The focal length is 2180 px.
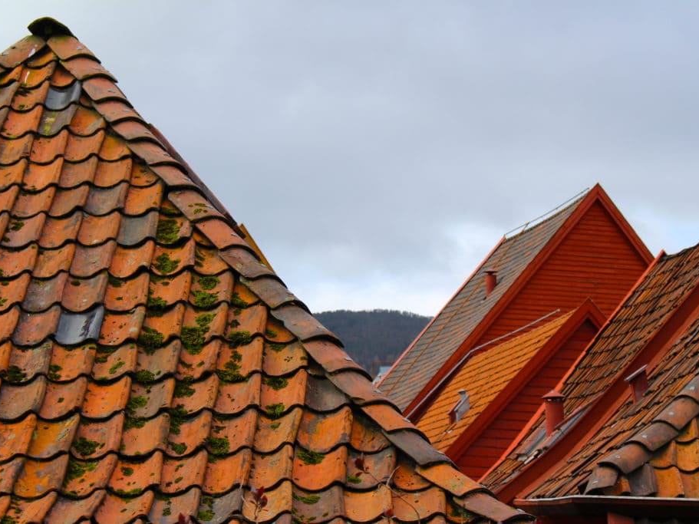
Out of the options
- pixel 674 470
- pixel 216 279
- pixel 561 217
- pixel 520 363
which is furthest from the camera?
pixel 561 217

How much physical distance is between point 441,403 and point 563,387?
11.9 m

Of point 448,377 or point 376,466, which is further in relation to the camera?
point 448,377

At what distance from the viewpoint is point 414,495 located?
31.5 ft

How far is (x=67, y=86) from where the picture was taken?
44.0ft

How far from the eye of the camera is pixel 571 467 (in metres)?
22.6

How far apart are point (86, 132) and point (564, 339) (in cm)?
2600

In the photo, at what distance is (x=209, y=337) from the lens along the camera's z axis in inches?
419

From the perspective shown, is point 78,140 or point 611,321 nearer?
point 78,140

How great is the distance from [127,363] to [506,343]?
3239 centimetres

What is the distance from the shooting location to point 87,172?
1226cm

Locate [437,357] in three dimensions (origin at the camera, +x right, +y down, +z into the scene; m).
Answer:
(1.94, 2.09, 47.78)

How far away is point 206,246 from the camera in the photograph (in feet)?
37.9

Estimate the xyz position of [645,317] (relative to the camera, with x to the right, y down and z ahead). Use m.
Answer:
(3.92, 0.73, 28.82)

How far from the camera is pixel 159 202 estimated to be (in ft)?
39.0

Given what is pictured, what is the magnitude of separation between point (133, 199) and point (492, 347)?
33543 mm

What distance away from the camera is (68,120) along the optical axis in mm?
12896

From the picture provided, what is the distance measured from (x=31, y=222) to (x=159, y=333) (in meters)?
1.45

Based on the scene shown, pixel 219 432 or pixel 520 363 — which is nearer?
pixel 219 432

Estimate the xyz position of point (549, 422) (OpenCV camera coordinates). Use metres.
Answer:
(2.61, 2.09, 28.32)

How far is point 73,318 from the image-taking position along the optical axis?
10.7 meters

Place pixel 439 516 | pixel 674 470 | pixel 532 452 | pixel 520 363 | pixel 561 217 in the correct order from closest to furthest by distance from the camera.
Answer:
1. pixel 439 516
2. pixel 674 470
3. pixel 532 452
4. pixel 520 363
5. pixel 561 217

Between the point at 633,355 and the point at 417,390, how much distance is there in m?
20.0
